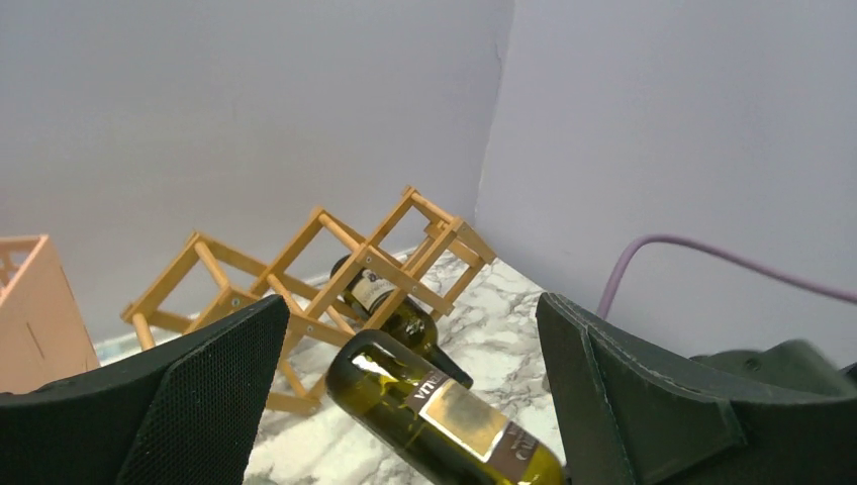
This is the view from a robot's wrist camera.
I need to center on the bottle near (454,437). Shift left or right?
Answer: Right
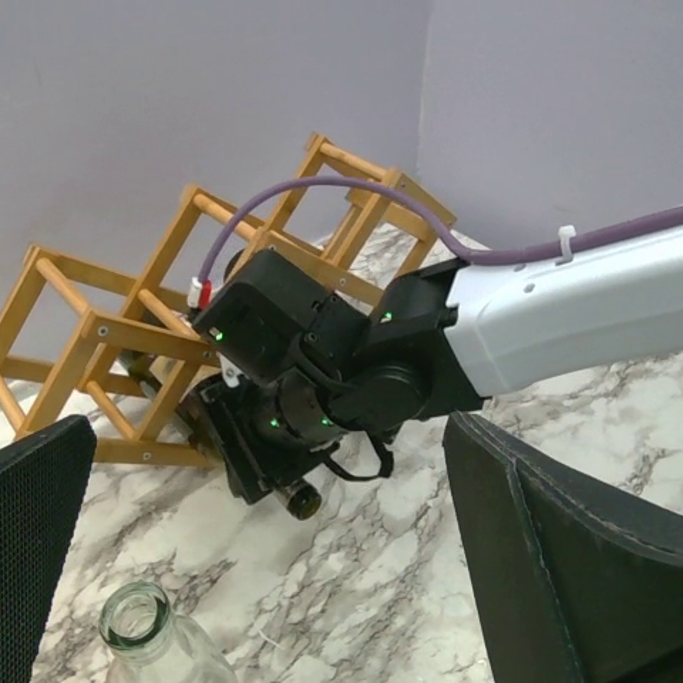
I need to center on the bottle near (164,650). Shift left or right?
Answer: Left
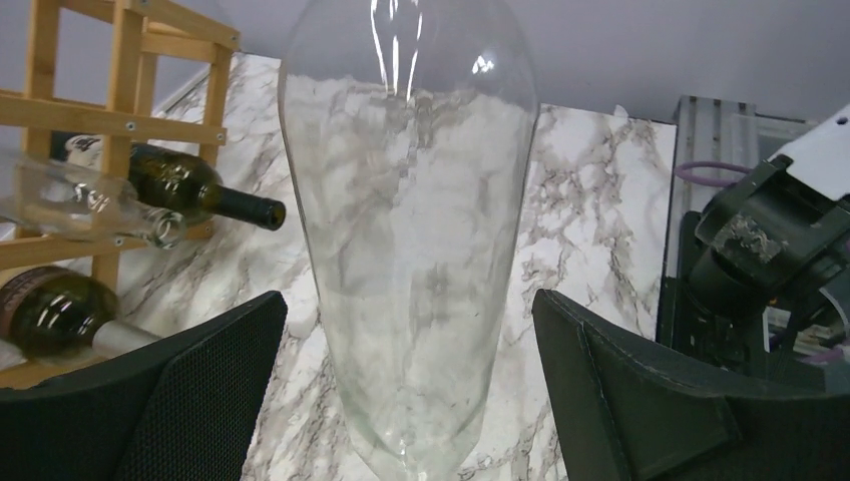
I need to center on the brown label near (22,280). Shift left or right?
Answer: Left
